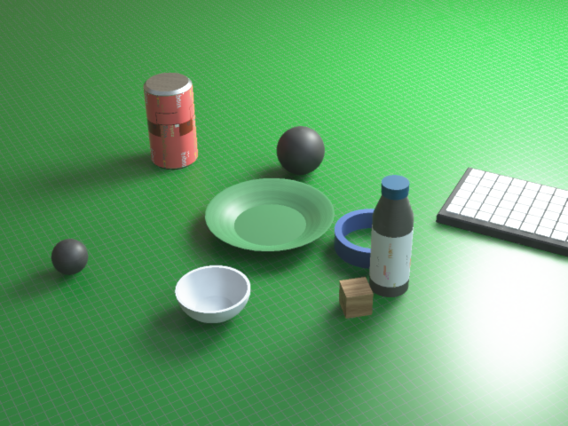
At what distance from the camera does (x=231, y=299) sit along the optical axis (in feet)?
3.381

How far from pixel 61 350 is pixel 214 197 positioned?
11.86 inches

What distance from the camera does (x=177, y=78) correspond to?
1.238 metres

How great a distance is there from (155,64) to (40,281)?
60.2cm

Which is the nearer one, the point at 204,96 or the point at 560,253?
the point at 560,253

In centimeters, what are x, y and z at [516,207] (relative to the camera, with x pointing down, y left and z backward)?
(-0.7, -29.7, -115.5)

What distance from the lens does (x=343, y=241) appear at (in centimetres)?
108.7

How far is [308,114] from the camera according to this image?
140.4 cm

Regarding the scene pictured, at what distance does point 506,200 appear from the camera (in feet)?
3.839

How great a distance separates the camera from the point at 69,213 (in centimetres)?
118.8

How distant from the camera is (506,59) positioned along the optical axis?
5.123 feet

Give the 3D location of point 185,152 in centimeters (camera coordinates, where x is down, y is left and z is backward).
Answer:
(-8.5, 13.8, -126.1)

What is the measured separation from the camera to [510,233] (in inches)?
43.88

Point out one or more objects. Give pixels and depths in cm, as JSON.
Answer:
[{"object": "bottle", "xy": [391, 239], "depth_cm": 99.1}, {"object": "bowl", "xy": [213, 293], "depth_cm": 103.9}]

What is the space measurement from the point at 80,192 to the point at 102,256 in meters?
0.155

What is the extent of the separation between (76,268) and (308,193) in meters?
0.315

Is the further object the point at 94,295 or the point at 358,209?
the point at 358,209

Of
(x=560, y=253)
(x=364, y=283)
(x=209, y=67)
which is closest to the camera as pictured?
(x=364, y=283)
